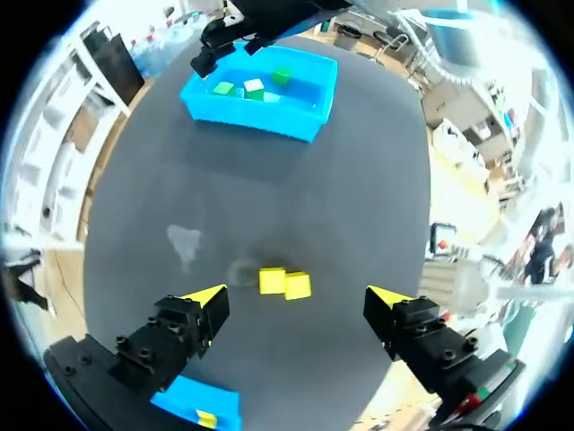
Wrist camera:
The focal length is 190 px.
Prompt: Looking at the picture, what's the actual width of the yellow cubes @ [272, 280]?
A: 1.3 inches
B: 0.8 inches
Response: A

